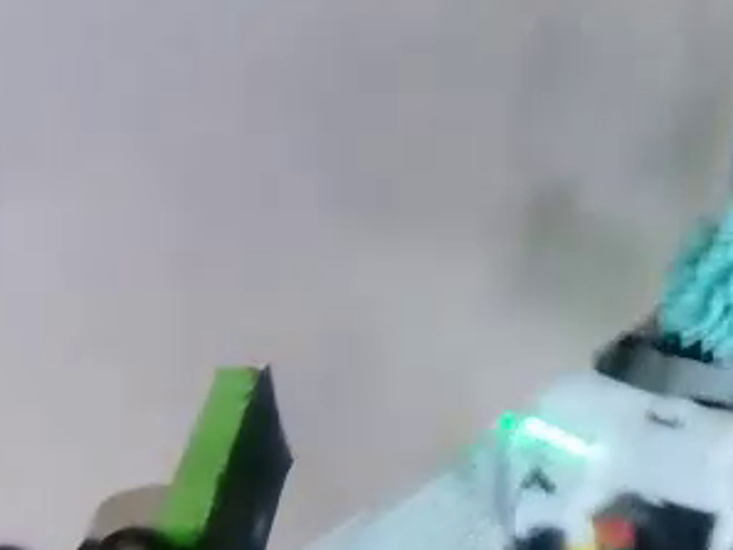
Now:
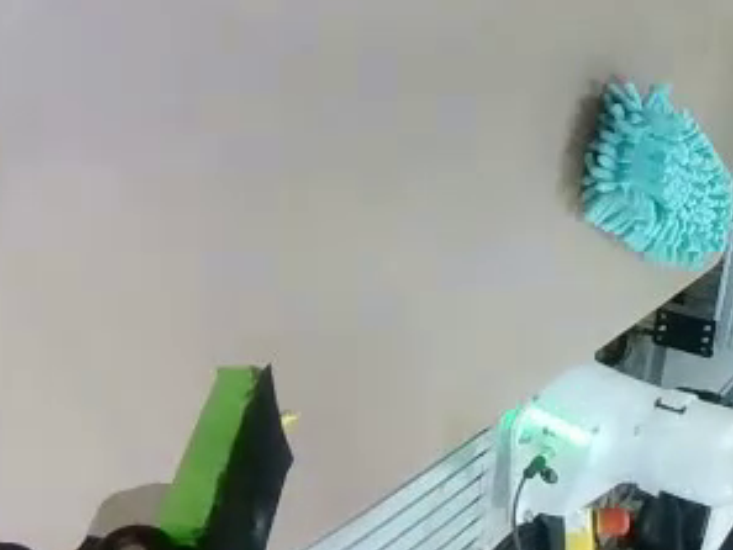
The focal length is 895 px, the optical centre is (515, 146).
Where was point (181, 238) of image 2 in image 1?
[149, 246]
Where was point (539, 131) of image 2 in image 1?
[512, 140]
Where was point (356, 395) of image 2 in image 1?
[334, 401]
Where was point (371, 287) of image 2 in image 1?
[344, 294]
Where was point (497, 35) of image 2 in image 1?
[463, 46]
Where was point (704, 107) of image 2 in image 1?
[687, 113]
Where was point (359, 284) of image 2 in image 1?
[331, 292]
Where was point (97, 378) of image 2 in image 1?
[71, 381]
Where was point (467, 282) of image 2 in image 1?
[444, 289]
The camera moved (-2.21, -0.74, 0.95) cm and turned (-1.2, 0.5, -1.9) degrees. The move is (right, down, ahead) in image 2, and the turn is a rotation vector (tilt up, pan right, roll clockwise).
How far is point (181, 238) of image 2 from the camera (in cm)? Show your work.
Same point in image 1: (149, 246)
Lens distortion: too large to triangulate
Estimated depth ≈ 32.5 cm
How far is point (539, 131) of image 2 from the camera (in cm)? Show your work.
Same point in image 1: (512, 140)
Lens distortion: small
Corrected for the turn = (512, 140) rotated by (1.2, -0.5, 1.9) degrees = (505, 121)
Parallax in x = 505 - 539 = -34 px
Pixels from centre = 505 - 515 = -10 px
Depth = (focal length × move right - pixels from centre × move ahead) / parallax = (895 × (-2.21) - (-10) × 0.95) / (-34) = (-1977.95 - (-9.5)) / (-34) = -1968.45 / (-34) = 57.9 cm
